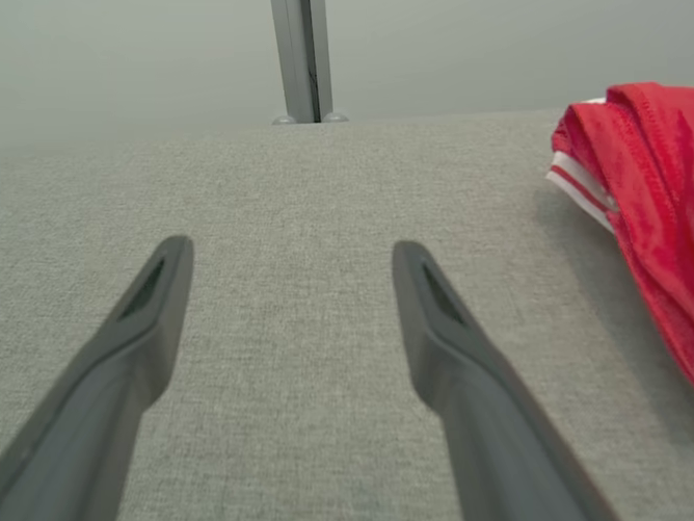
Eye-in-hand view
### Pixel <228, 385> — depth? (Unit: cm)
19.2

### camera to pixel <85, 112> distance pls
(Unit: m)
0.692

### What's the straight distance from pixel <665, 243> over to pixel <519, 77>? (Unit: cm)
52.0

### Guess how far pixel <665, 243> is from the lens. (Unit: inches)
7.2

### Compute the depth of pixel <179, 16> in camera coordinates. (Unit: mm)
609

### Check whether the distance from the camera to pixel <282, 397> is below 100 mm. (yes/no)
No

